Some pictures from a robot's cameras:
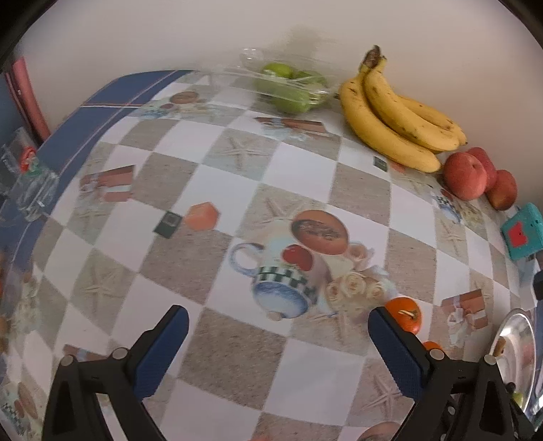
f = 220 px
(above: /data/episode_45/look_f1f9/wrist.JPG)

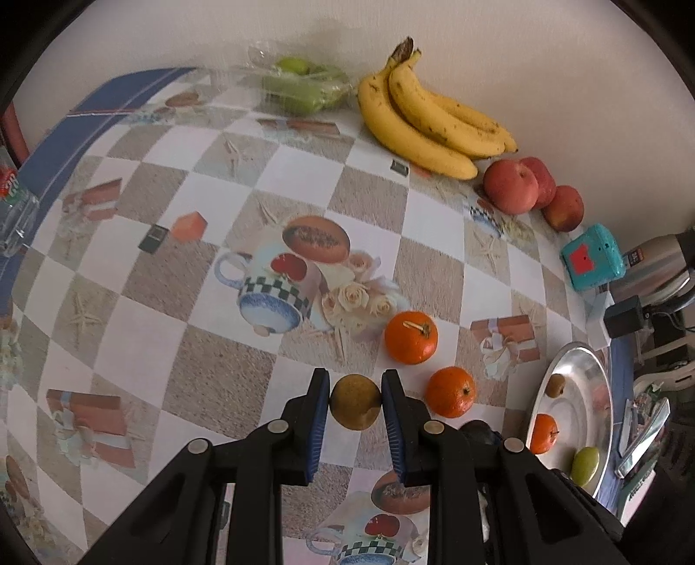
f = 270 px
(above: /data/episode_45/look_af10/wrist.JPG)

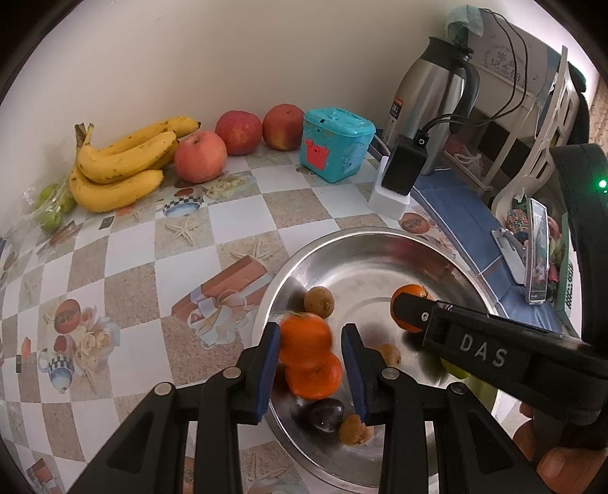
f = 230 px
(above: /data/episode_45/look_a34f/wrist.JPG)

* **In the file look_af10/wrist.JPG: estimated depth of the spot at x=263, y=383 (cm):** 16
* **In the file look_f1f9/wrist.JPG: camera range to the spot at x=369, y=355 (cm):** 14
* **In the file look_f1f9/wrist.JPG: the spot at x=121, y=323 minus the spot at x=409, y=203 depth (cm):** -8
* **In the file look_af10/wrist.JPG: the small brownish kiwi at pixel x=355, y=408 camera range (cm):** 11
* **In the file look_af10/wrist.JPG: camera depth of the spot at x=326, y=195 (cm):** 21
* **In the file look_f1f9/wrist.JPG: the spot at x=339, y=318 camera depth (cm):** 15
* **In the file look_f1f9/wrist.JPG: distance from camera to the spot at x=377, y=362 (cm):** 13
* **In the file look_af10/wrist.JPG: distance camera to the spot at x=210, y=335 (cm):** 16
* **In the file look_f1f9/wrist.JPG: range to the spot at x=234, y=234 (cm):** 18
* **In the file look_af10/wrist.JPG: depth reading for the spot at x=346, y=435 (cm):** 16
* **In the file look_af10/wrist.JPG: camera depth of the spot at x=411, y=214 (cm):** 23
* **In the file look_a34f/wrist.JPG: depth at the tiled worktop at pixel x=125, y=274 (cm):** 18
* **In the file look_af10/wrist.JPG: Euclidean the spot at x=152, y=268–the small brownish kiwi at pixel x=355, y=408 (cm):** 17
